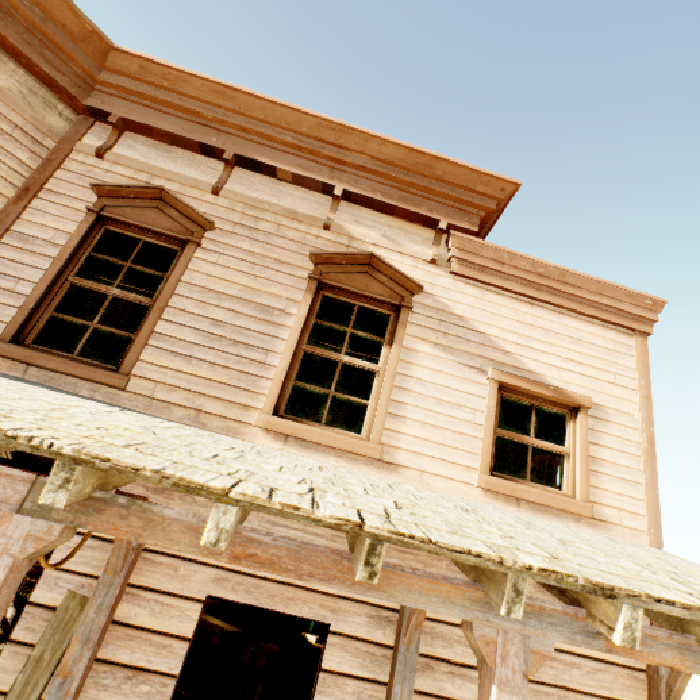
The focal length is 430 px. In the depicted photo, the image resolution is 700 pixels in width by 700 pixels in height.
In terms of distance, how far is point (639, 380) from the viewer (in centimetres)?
515

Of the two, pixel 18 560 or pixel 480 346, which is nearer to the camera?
pixel 18 560

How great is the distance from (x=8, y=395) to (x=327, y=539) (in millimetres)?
2685

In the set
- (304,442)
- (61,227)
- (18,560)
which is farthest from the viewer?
(61,227)

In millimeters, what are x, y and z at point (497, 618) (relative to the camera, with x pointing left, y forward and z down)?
(-757, 2177, 1355)

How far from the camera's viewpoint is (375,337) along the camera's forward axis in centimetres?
500

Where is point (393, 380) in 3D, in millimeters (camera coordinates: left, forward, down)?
(-496, 4706, 324)

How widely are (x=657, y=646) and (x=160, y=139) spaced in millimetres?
6695

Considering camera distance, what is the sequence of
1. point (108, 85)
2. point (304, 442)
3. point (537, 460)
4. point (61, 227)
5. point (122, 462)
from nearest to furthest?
point (122, 462) < point (304, 442) < point (61, 227) < point (108, 85) < point (537, 460)

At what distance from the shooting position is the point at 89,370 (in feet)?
14.1

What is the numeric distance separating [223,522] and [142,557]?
2.39 metres

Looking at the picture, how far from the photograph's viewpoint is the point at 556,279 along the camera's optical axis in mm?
5437

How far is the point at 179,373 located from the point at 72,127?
11.5 feet

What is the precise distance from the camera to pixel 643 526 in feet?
14.6

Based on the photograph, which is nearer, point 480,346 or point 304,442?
point 304,442

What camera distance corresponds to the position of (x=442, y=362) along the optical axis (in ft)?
16.1

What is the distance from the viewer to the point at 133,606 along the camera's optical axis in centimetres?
367

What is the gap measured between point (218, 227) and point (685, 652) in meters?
5.41

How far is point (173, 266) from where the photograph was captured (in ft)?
16.3

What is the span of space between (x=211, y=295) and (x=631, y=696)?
5.62m

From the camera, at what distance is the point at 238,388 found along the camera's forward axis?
4.47 metres

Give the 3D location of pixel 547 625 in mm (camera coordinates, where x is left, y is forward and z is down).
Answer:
(-1025, 2193, 1410)

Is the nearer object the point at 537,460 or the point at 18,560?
the point at 18,560
